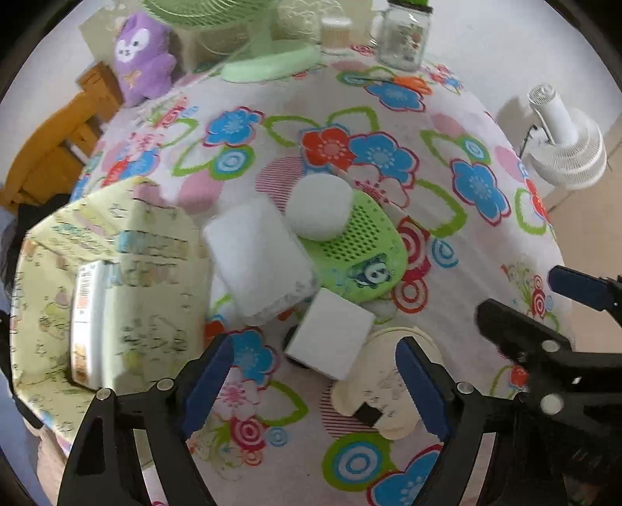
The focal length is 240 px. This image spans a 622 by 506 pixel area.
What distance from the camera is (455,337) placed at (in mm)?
158

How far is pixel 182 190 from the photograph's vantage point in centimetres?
20.9

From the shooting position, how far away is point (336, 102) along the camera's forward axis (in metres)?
0.241

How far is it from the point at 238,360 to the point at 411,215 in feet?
0.593

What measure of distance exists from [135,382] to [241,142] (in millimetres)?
241

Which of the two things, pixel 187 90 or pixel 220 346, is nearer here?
pixel 220 346

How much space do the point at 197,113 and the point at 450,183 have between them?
335mm

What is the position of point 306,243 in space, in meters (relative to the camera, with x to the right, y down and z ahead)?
(-0.005, -0.021, 0.177)

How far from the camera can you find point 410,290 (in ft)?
0.561

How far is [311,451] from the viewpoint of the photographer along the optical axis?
0.138 meters

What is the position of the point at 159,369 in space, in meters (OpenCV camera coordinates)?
(-0.079, 0.050, 0.097)

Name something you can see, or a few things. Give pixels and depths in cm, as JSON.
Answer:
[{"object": "cream round lid", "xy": [389, 385], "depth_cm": 14.2}, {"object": "white round puff", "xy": [320, 206], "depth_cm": 16.5}, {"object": "yellow printed bag", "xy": [116, 253], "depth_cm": 8.1}, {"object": "green perforated case", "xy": [357, 248], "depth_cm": 17.4}, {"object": "white rectangular block", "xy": [261, 253], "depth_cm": 15.3}, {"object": "small white box", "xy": [330, 338], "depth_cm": 13.4}]

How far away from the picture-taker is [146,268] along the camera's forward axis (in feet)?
0.322

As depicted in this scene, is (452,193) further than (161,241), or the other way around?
(452,193)

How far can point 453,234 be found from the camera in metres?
0.183

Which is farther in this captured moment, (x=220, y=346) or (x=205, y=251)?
(x=205, y=251)

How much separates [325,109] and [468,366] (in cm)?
30.2

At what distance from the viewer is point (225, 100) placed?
257 millimetres
